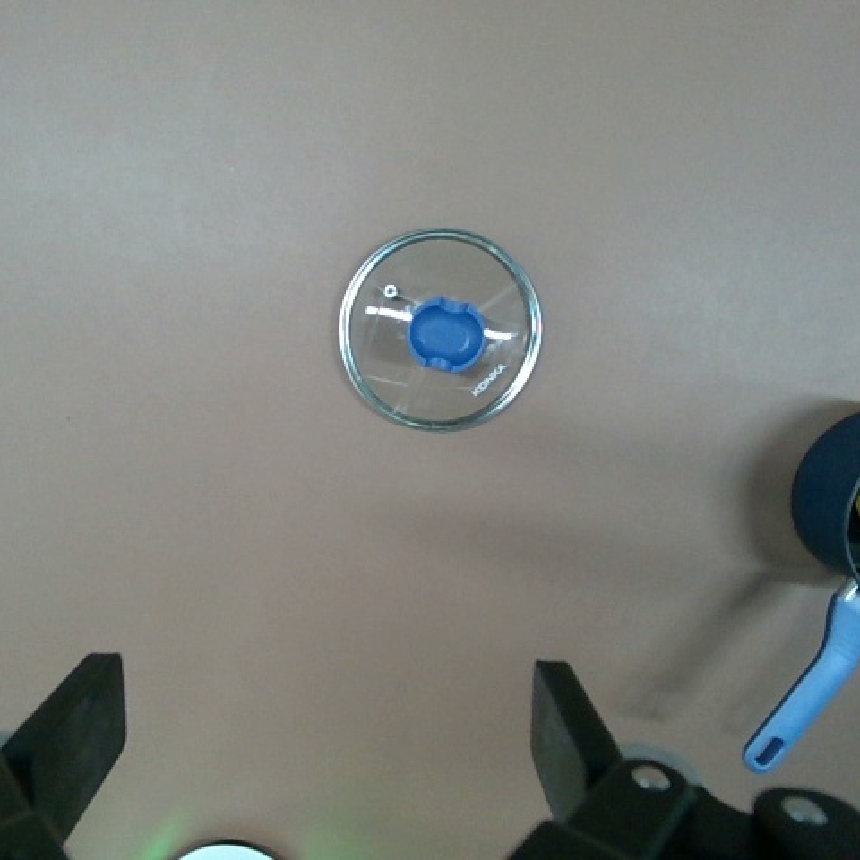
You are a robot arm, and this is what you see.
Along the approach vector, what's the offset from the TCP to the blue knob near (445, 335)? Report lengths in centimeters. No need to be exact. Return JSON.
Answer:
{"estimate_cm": 39}
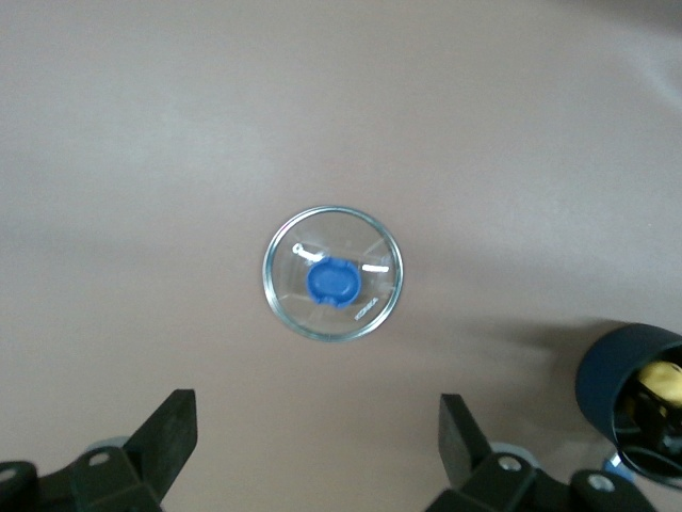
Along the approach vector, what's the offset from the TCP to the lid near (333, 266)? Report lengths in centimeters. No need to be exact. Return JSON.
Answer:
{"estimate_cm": 31}
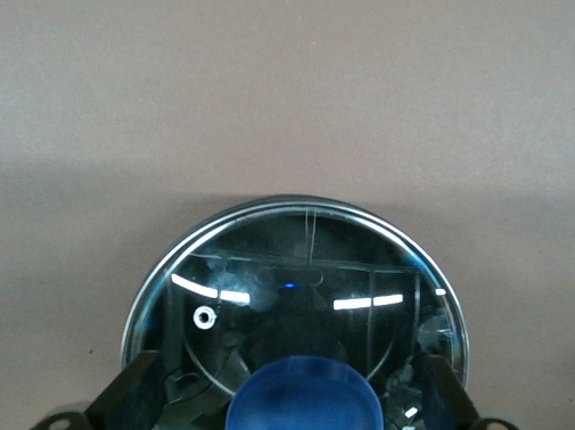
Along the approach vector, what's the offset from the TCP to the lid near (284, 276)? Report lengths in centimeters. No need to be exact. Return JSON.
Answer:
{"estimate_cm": 6}
